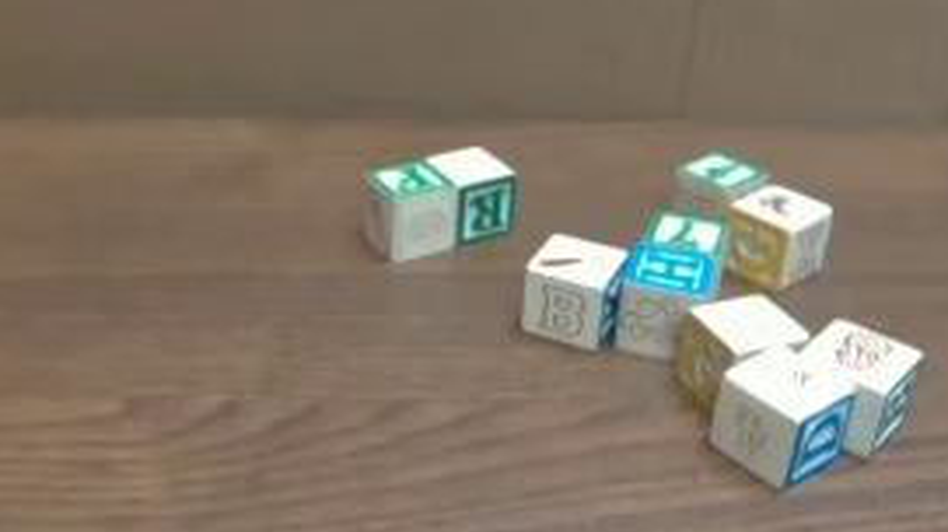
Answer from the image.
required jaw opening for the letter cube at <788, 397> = 4.0 centimetres
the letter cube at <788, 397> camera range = 34.9 centimetres
